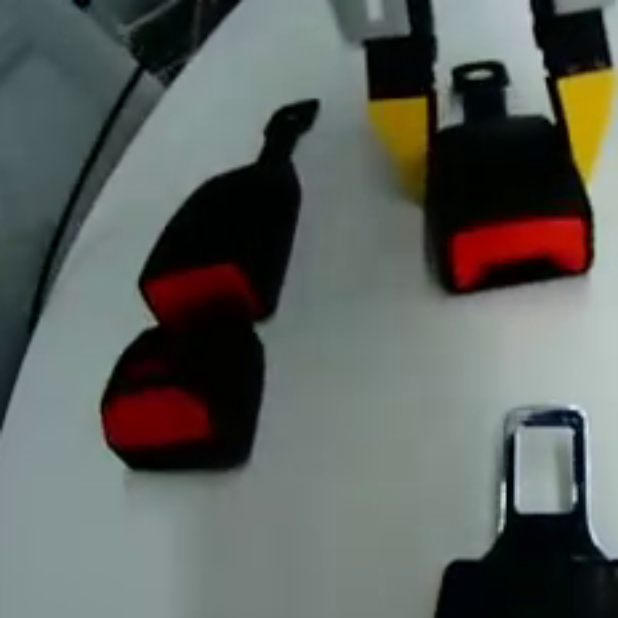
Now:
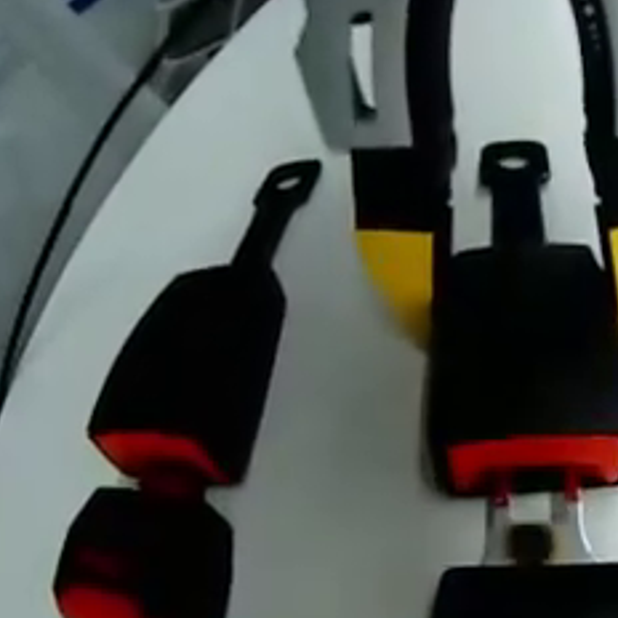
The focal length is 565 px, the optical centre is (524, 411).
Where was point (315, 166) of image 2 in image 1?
[314, 103]
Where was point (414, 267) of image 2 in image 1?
[414, 127]
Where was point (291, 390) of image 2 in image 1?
[311, 250]
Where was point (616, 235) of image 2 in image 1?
[562, 85]
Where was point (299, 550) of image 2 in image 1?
[324, 357]
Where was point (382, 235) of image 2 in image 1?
[389, 104]
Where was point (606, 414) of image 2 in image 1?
[568, 201]
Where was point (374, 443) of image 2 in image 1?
[384, 273]
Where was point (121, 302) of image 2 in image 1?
[148, 224]
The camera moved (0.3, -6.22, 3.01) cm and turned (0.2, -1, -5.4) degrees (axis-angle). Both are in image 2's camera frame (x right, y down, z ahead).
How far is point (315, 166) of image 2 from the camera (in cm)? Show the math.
Match in image 1: (314, 103)
Lens distortion: too large to triangulate
Depth ≈ 22.6 cm
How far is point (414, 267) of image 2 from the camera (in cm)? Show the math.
Match in image 1: (414, 127)
Lens distortion: too large to triangulate
Depth ≈ 14.2 cm
